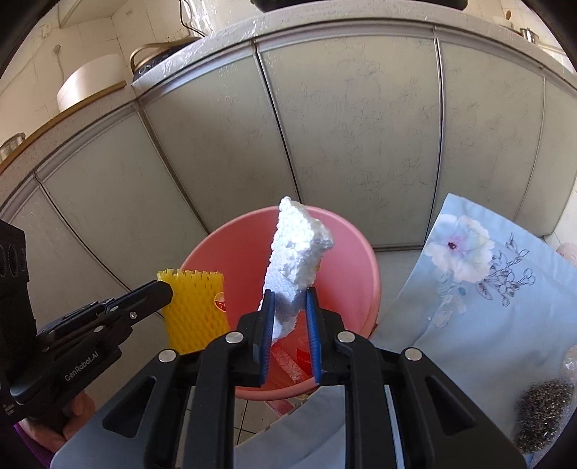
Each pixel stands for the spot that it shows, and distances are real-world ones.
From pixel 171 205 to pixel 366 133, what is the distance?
58.8cm

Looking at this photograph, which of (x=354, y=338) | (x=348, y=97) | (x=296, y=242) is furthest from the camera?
(x=348, y=97)

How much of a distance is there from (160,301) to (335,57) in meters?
0.496

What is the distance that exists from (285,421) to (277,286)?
100 millimetres

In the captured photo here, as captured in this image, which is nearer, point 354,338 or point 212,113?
point 354,338

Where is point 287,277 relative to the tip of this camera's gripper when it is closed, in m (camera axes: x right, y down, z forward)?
(-0.002, -0.016, -0.017)

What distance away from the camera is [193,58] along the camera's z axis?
34.8 cm

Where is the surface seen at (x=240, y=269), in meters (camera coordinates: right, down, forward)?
(-0.069, 0.045, 0.310)

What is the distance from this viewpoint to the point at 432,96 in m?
0.339

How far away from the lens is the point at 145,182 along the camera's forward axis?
51.6 centimetres

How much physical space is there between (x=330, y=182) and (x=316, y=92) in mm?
241

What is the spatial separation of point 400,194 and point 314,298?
0.551 m

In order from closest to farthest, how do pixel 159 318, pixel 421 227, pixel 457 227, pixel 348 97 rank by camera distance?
pixel 457 227
pixel 348 97
pixel 159 318
pixel 421 227

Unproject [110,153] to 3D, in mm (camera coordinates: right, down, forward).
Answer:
(-447, -210, 389)

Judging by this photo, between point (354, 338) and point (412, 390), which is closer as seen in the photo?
point (412, 390)

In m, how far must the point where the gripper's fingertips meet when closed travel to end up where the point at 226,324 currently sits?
0.080

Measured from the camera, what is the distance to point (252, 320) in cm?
9.2

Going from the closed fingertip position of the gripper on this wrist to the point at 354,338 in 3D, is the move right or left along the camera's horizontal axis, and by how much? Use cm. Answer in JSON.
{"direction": "right", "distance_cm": 2.4}

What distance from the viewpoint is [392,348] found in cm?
13.7

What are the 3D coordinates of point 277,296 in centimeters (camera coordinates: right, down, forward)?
(-0.7, 3.2, 11.9)

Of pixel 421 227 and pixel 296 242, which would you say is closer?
pixel 296 242

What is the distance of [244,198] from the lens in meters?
0.658

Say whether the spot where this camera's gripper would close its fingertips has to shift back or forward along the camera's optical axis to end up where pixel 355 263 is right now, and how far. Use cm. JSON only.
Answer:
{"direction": "forward", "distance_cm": 10.0}

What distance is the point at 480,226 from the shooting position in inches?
6.90

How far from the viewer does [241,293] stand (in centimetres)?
32.0

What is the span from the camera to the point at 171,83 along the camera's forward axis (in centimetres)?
40.4

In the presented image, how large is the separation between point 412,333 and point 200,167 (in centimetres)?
64.1
